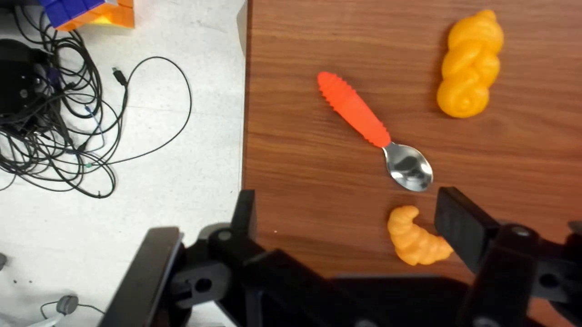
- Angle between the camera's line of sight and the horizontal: 73°
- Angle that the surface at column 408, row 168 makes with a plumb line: 81°
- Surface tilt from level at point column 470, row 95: 7°
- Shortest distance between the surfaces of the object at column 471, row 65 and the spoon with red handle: 3.8 cm
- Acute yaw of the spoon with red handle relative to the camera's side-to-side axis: 43°
